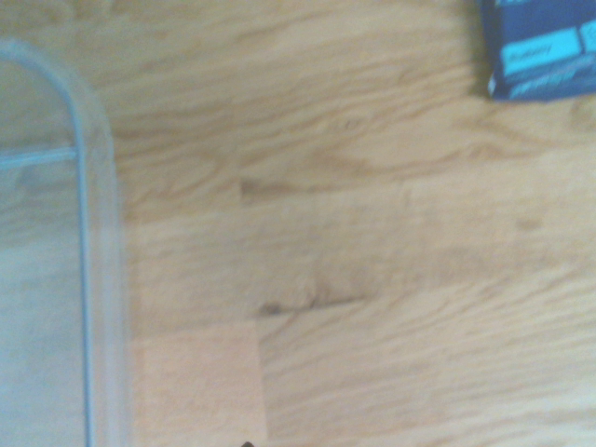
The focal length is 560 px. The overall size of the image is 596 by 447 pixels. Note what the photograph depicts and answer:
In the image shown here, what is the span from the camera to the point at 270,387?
0.268 metres

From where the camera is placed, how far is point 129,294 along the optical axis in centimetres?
27.8

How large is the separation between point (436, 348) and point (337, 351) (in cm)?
4.6

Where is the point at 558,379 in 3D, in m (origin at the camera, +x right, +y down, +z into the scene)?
(0.119, 0.074, 0.262)

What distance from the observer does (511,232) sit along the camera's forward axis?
0.888ft

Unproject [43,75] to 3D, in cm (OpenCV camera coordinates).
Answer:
(-13.3, -7.4, 29.6)

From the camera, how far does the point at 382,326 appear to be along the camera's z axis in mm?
269

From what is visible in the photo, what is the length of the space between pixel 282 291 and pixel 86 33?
6.62 inches

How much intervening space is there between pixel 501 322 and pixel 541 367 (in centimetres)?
2.6

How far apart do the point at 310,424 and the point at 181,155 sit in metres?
0.145

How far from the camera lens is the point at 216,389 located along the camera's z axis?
270 millimetres

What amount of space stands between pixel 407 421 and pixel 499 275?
0.081 meters

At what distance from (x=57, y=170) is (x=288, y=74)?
0.129m

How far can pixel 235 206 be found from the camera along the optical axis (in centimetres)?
28.0

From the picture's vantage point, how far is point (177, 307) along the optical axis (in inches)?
10.87

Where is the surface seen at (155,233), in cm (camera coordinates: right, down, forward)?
(-7.2, 0.7, 28.1)

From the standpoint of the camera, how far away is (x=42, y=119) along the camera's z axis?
0.297m

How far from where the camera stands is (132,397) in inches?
10.68
